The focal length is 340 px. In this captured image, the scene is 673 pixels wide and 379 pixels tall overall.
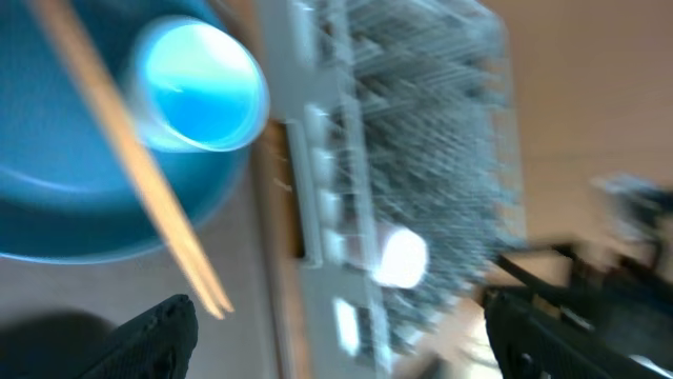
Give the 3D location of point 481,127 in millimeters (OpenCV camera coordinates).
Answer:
(274, -120, 656)

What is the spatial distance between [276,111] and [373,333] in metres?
0.24

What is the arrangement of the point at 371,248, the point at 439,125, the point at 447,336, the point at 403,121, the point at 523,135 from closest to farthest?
the point at 371,248 < the point at 403,121 < the point at 439,125 < the point at 447,336 < the point at 523,135

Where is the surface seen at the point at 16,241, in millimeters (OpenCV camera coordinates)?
(-167, 27, 175)

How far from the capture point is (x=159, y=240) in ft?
0.71

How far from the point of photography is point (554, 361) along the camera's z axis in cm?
6.7

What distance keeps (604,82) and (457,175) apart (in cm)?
37.6

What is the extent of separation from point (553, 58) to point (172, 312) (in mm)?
872

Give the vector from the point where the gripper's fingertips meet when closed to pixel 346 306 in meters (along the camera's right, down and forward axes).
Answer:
(0.008, 0.081, 0.240)

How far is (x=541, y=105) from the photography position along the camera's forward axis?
0.75m

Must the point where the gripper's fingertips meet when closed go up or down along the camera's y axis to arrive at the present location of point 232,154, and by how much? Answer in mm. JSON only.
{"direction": "up", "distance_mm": 61}

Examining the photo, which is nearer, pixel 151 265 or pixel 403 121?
pixel 151 265

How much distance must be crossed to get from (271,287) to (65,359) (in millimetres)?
162

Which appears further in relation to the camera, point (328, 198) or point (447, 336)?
point (447, 336)

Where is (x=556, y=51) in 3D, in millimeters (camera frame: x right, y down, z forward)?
(463, -295, 719)

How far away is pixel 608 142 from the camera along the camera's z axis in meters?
0.69

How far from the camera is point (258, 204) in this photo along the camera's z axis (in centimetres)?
33.1

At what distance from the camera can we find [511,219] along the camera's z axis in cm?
67.2

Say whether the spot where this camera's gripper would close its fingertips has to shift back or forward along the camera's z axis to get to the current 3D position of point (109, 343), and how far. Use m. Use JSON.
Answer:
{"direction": "back", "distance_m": 0.030}

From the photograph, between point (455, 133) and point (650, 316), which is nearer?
point (650, 316)

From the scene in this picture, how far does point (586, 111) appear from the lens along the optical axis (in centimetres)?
70.5

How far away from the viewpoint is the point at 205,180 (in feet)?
0.85

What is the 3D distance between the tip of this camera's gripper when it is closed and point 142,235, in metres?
0.18

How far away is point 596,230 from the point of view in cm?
72.4

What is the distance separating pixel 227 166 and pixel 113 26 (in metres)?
0.13

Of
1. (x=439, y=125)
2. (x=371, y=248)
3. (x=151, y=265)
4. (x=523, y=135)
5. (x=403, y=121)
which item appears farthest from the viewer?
(x=523, y=135)

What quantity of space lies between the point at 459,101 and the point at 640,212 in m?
0.42
